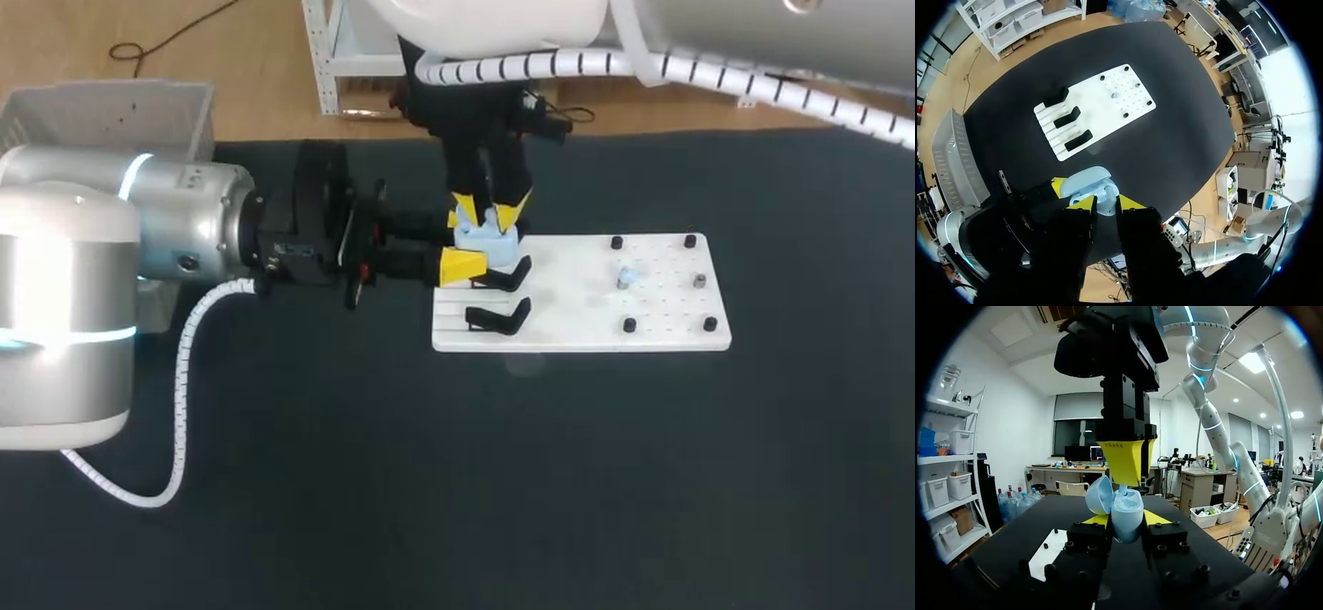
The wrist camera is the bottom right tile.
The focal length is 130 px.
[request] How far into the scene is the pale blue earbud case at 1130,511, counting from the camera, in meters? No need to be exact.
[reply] 0.09 meters.
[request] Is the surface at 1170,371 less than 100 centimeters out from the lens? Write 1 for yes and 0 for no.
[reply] 0
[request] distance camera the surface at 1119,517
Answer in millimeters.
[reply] 95 millimeters.
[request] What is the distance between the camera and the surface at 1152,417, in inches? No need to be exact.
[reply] 120 inches.
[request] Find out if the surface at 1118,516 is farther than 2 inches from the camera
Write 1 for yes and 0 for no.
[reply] 1
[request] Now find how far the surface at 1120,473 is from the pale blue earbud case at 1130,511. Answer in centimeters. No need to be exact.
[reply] 3 centimeters.
